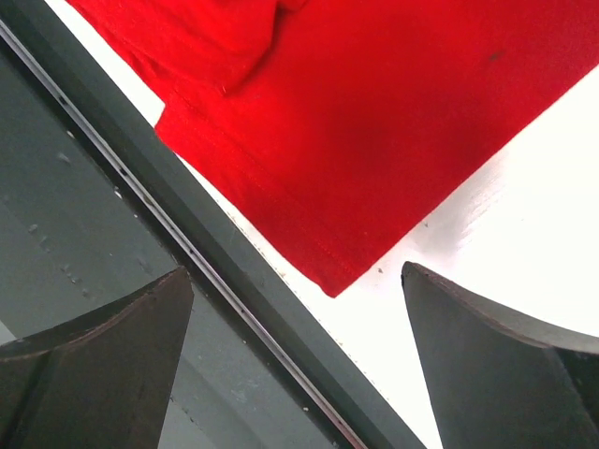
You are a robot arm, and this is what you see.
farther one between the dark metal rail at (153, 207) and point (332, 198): The dark metal rail at (153, 207)
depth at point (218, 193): 18.1 cm
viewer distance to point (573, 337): 7.4 cm
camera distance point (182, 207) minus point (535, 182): 4.1 cm
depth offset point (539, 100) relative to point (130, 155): -4.5 cm
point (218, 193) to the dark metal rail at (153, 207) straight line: 3.9 cm
